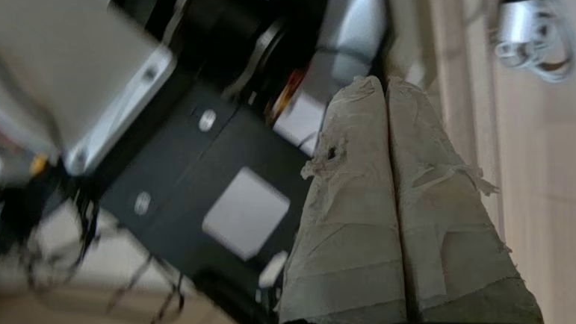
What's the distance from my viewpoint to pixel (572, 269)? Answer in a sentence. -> I'd say 63.1 cm.
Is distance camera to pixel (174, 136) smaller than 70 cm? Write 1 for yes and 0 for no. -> 1
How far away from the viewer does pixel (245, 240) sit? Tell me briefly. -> Around 45.0 cm.
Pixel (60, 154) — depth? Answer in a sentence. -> The depth is 44.4 cm.
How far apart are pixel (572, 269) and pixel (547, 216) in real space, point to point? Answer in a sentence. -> It comes to 8.6 cm.
